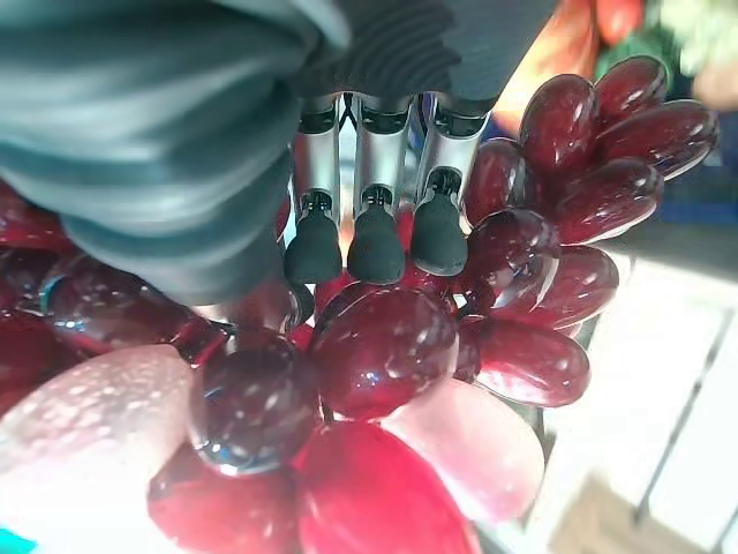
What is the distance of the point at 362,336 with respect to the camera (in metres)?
0.069

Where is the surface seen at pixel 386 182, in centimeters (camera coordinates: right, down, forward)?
(1.2, -3.6, 11.5)

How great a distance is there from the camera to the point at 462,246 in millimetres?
97

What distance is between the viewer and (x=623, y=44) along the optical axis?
427 millimetres

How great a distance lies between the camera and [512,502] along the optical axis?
6.5 cm

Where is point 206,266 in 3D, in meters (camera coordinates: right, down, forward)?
(-0.021, -0.005, 0.056)

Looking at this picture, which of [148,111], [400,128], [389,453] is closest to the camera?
[148,111]

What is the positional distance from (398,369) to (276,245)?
0.032 metres

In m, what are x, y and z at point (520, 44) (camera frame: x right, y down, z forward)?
(0.030, -0.044, 0.064)

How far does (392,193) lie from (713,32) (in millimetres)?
480

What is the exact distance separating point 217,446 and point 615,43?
59.8cm

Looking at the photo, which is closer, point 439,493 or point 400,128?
point 439,493

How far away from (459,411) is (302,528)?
0.112 ft

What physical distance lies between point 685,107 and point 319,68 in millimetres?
108

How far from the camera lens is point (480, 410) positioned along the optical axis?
71 mm

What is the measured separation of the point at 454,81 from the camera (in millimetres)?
71

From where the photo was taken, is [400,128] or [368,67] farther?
[400,128]

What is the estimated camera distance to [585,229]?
0.107m

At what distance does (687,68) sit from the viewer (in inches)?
15.45

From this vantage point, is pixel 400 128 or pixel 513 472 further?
pixel 400 128

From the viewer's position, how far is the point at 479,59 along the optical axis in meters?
0.064

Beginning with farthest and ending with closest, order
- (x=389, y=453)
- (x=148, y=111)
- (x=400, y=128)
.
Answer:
(x=400, y=128) > (x=389, y=453) > (x=148, y=111)

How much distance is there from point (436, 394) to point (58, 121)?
0.226 ft
